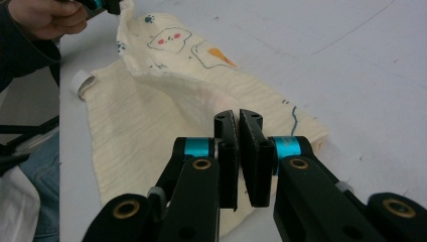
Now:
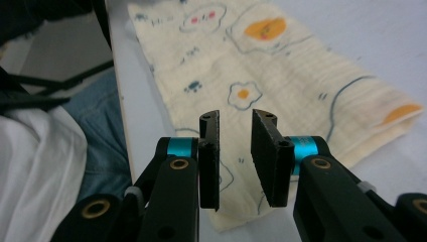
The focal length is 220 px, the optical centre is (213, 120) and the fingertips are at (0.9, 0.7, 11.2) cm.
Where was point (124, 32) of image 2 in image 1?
[69, 91]
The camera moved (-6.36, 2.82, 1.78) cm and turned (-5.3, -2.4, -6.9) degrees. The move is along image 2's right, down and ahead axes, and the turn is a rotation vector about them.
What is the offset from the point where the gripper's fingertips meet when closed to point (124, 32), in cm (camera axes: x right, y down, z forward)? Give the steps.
Match in image 1: (69, 91)
Lens distortion: small
Without the rotation = (69, 91) rotated by (5.3, 2.4, 6.9) degrees = (85, 54)
Disparity in x = 85 − 124 = -39 px
Pixels from centre = 85 − 213 = -128 px
Depth = (focal length × move right − pixels from centre × move ahead) ÷ disparity = (220 × (-6.36) − (-128) × 1.78) ÷ (-39) = (-1399.2 − (-227.84)) ÷ (-39) = -1171.36 ÷ (-39) = 30.0 cm
Right of the camera = (x − centre x) × depth ÷ focal length = (124 − 213) × 30.0 ÷ 220 = -12.1 cm
Down from the camera = (y − centre y) × depth ÷ focal length = (32 − 120) × 30.0 ÷ 220 = -12.0 cm
Offset = (right, down, depth) − fingertips = (-12.1, -12.0, 30.0) − (0.9, 0.7, 11.2) = (-13.0, -12.7, 18.8) cm
Between the fingers? no
